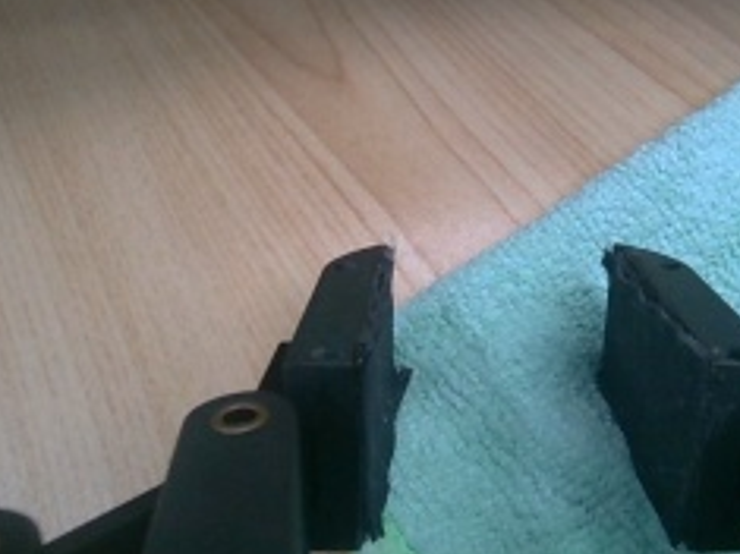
### If I'm looking through this camera, how far away is the spot at pixel x=420, y=376? A rough figure will do. Tell me briefly.
4 in or so.

### Is the distance from the camera to the spot at pixel x=17, y=221 smaller than the distance from the camera to the spot at pixel x=278, y=533? Reply YES or NO.
NO

### What's the distance from my viewpoint to the spot at pixel x=206, y=64? A rough figure will do. Tell me briefly.
Maybe 6 in.

### How far does the camera sit from the spot at pixel x=114, y=215? A rough figure will do. Answer in a sentence.
That's 6 in.

### Which one is more in the foreground, the spot at pixel x=11, y=58 or the spot at pixel x=152, y=243? Answer in a sentence.
The nearer one is the spot at pixel x=152, y=243.

### I want to know how far the spot at pixel x=278, y=533 is from the spot at pixel x=420, y=376. A rough figure will do. Tell me briefly.
Just about 2 in.

